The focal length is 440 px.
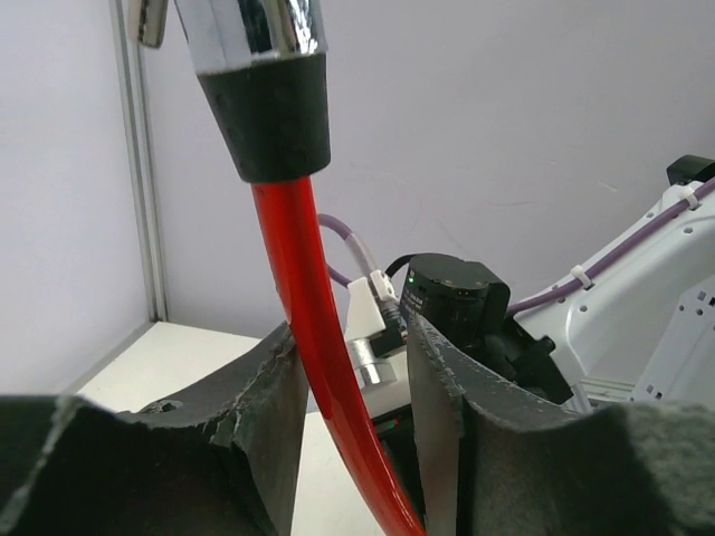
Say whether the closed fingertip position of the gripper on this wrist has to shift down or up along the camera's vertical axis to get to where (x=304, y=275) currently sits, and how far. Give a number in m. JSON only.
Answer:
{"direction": "up", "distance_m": 0.017}

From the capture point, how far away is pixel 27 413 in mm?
34

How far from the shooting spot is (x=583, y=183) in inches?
25.62

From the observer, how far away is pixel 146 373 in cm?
69.9

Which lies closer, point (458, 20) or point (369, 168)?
point (458, 20)

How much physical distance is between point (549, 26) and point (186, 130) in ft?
1.860

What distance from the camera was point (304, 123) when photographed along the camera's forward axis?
3.15 inches

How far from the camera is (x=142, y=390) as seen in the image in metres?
0.664

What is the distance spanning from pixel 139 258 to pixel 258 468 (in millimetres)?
826

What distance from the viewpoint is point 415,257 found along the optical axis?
0.315m

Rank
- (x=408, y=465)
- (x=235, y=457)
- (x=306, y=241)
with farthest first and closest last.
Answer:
1. (x=408, y=465)
2. (x=306, y=241)
3. (x=235, y=457)

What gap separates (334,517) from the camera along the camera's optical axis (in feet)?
1.639

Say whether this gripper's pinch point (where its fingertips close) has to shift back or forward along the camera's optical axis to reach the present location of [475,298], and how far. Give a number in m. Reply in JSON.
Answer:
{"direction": "forward", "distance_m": 0.133}

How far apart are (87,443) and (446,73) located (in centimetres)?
67.4

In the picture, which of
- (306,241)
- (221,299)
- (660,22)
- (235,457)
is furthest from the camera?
(221,299)

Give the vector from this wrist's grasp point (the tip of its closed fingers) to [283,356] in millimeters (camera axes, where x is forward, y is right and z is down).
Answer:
(-46, -18, 2)

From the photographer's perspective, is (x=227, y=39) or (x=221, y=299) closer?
(x=227, y=39)

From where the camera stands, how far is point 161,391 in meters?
0.631

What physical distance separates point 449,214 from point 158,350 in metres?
0.546

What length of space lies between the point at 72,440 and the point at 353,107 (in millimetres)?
683

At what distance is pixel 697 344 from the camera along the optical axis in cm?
39.3

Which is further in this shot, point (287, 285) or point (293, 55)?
point (287, 285)

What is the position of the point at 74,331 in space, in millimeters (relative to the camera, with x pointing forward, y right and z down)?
(670, -438, 91)

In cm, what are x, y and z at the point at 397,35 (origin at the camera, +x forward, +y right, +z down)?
(61.3, 5.5, -33.4)

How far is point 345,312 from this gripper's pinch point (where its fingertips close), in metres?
0.654

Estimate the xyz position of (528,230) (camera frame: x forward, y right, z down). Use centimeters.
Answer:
(69.4, 27.2, -6.7)

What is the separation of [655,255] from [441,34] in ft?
1.437
